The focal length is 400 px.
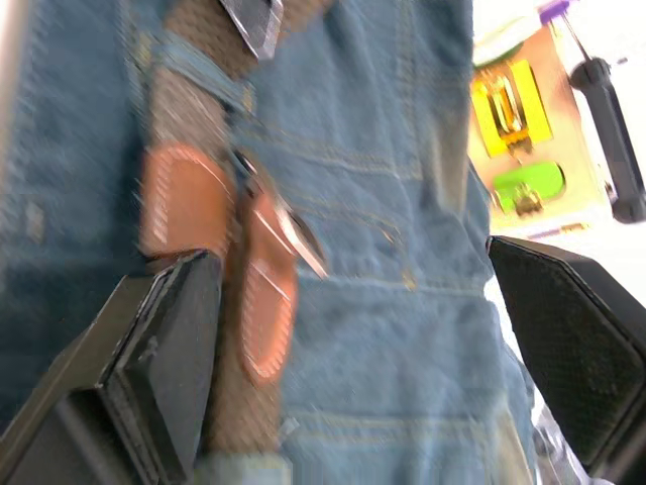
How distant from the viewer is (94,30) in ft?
0.392

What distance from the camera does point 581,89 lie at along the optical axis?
461mm

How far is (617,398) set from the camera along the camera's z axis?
0.062m

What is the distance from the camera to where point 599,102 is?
0.456 meters

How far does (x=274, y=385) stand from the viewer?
118 millimetres

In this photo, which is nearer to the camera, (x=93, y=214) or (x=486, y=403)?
(x=93, y=214)

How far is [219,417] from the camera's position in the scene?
0.103 metres

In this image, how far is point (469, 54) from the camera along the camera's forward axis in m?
0.324

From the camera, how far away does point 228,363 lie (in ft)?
0.357

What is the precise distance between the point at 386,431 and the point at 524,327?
0.131m

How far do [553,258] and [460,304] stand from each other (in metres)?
0.229

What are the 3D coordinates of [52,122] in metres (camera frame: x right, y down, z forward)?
(-0.072, -0.031, 0.105)

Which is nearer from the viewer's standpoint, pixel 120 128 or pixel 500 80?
pixel 120 128

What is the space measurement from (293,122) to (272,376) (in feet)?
0.431

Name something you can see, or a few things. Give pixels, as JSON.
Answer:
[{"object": "buckle", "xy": [294, 227]}]

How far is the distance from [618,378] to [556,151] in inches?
19.80

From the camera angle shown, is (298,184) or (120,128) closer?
(120,128)

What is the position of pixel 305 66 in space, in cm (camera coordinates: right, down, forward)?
(-1.0, -10.0, 22.9)
